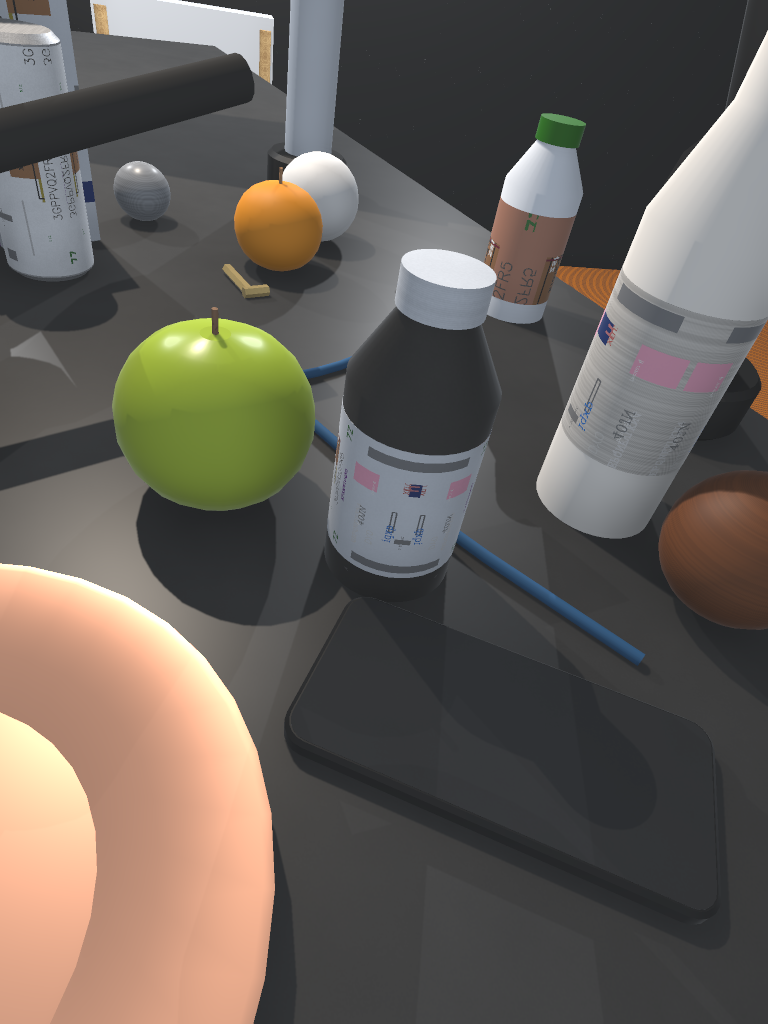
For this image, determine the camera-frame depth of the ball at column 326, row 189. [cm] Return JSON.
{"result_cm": 49.7}
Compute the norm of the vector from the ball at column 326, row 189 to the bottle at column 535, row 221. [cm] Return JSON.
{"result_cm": 17.0}
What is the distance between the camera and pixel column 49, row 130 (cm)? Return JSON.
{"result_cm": 27.5}
